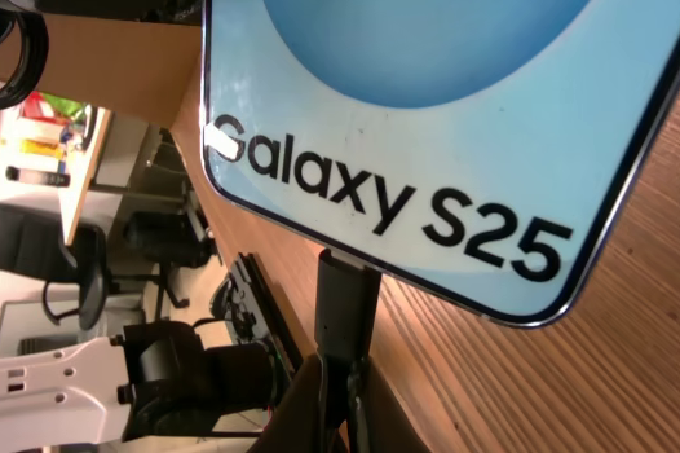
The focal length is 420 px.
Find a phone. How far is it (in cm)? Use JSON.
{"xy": [436, 117], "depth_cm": 5.7}
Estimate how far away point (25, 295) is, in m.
2.566
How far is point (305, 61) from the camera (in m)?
0.064
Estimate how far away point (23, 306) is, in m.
2.578
